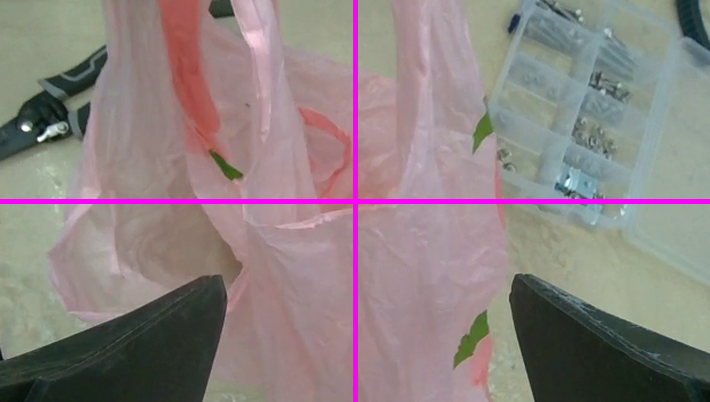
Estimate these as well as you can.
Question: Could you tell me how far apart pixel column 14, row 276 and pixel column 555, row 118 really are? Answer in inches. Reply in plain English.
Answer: About 17.3 inches, straight-line.

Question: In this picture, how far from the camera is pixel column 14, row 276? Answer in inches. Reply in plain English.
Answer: Pixel column 14, row 276 sits about 13.8 inches away.

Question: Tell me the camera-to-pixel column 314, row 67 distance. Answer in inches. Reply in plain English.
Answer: Looks like 14.9 inches.

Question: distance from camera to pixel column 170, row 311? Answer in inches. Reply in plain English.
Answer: 4.4 inches, roughly.

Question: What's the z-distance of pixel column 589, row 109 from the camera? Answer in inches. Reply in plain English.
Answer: Looks like 16.7 inches.

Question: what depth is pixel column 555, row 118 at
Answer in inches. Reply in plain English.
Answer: 16.7 inches or so.

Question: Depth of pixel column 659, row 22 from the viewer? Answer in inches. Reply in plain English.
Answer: Pixel column 659, row 22 sits about 18.2 inches away.

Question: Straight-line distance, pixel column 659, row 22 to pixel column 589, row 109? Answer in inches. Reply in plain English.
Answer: Around 5.3 inches.

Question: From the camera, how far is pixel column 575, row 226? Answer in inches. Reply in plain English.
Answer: It's 16.0 inches away.

